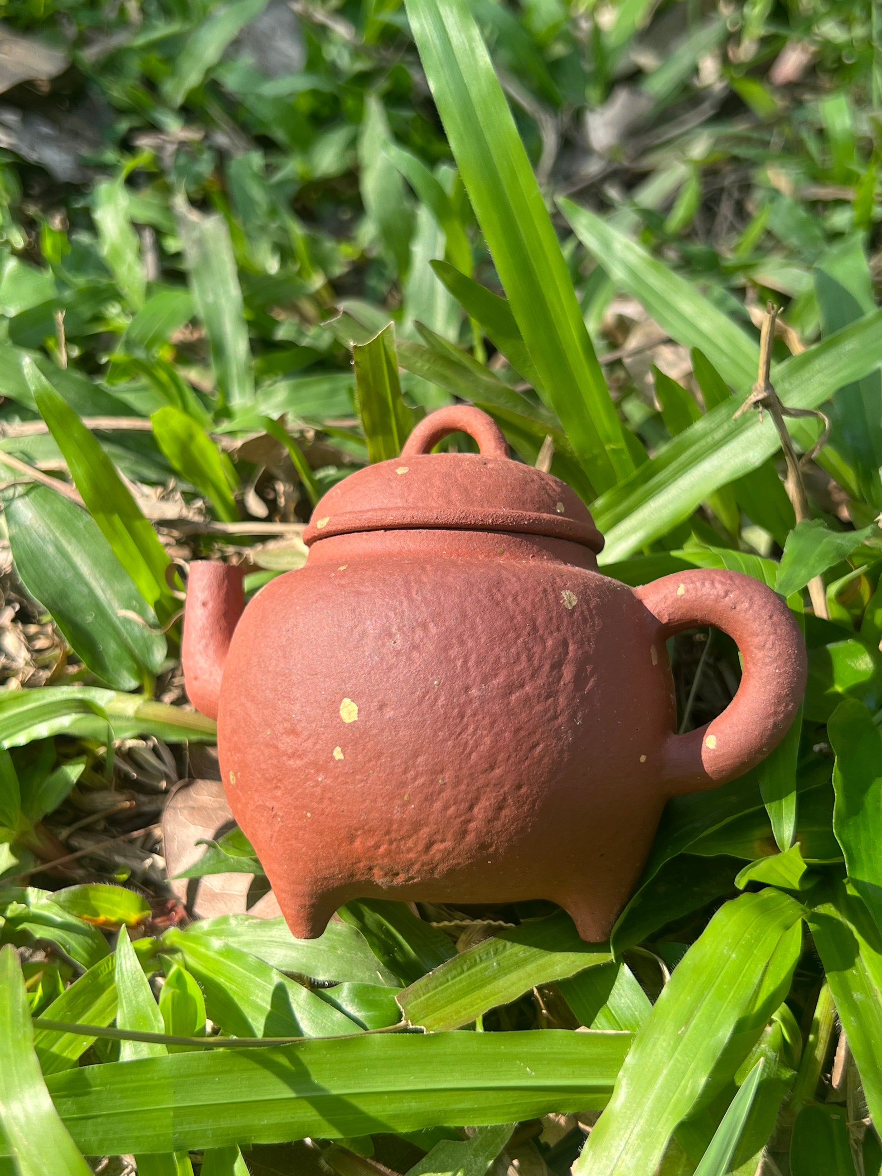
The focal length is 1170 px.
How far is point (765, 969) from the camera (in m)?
0.173
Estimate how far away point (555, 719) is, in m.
0.169
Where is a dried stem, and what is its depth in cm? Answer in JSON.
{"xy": [787, 446], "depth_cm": 20.0}
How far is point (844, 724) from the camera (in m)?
0.189
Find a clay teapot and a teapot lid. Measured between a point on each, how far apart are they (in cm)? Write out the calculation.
Clay teapot: at (466, 693), depth ≈ 16.7 cm
Teapot lid: at (454, 489), depth ≈ 18.2 cm
Offset across the image ≈ 3.0 cm
Depth offset = 18.2 - 16.7 = 1.5 cm
Straight-line distance = √(offset across the image² + depth offset²) = √(3.0² + 1.5²) = 3.4 cm
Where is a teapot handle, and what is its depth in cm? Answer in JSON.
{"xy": [758, 673], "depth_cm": 17.6}
